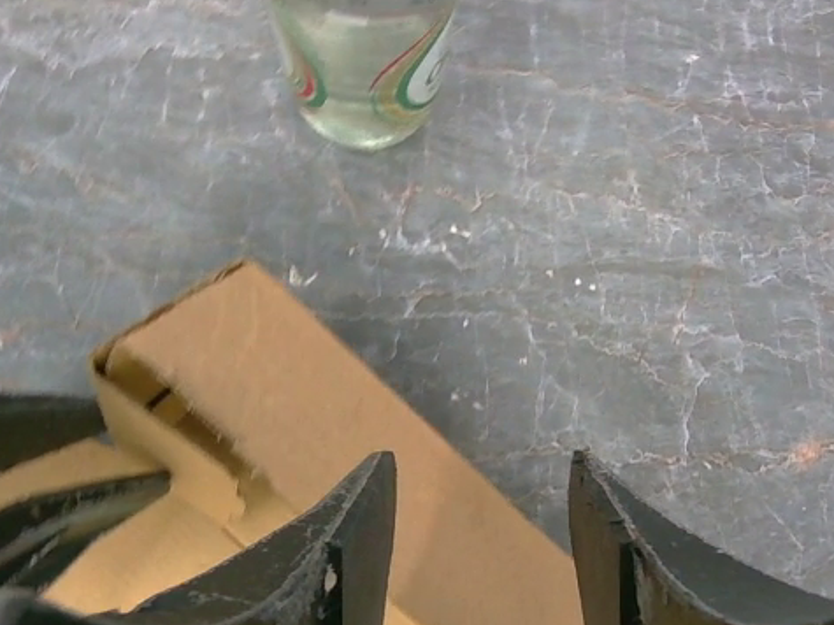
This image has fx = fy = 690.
If this picture were projected onto a translucent screen, which side would the cardboard at (230, 388) be on for someone watching from behind it: right or left?
Right.

Is the claim 'the cardboard at (230, 388) is not on the right side of the photo' correct?
Yes.

